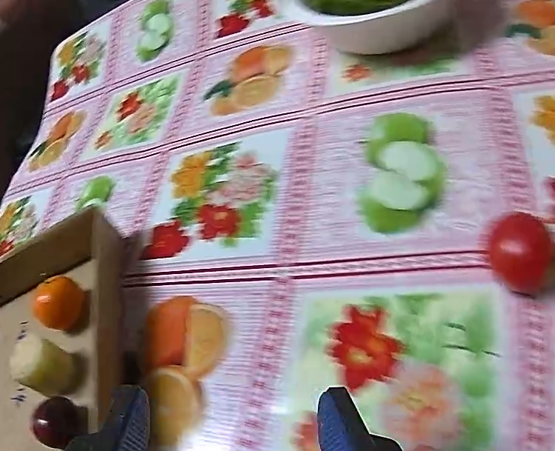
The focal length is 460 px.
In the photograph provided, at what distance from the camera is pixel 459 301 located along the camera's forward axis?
0.19 metres

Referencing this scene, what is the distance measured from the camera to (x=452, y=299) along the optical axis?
189 mm

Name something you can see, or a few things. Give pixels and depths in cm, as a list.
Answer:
- tomato [521,248]: 16.4 cm

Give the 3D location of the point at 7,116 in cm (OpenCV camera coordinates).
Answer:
(-87.6, -38.8, 129.1)

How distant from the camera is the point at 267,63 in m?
0.37

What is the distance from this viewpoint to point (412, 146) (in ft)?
0.82

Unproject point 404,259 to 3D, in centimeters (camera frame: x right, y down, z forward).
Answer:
(6.0, 1.5, 21.1)

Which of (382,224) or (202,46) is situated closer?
(382,224)

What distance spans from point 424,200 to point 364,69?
0.13 meters

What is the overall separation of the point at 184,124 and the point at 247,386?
234mm

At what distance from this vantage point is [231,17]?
41.9 centimetres

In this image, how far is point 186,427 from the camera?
0.20m

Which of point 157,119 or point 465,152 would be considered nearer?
point 465,152

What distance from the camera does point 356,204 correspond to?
0.24 metres

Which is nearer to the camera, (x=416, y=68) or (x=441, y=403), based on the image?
(x=441, y=403)

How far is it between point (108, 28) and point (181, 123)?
235 millimetres

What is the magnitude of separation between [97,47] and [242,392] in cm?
46.1

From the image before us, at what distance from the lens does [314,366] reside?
197mm
